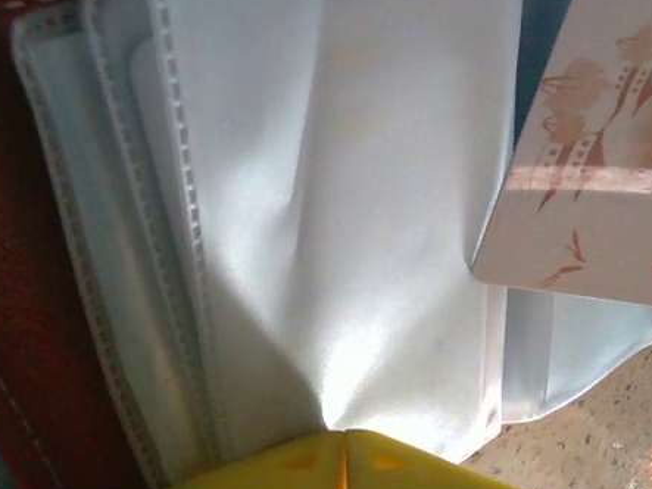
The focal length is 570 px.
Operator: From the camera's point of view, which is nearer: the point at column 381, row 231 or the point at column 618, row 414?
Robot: point at column 381, row 231
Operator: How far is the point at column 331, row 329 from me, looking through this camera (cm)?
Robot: 8.2
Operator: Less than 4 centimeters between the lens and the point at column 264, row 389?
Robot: No.
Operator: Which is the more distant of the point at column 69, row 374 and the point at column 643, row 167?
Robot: point at column 643, row 167
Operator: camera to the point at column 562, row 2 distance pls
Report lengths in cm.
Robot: 9.5
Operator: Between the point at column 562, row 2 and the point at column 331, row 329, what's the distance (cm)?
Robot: 6.6
